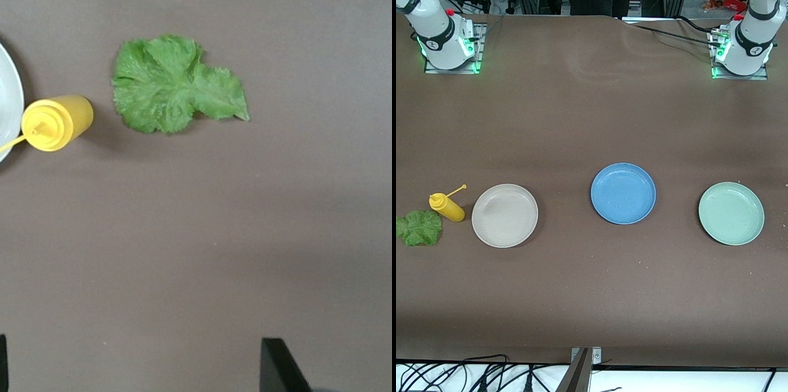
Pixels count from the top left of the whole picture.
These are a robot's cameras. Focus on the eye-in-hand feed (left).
closer to viewer the yellow squeeze bottle at pixel column 57, row 123 vs the green lettuce leaf at pixel column 175, row 88:
The yellow squeeze bottle
the green lettuce leaf at pixel column 175, row 88 width across:
0.143 meters
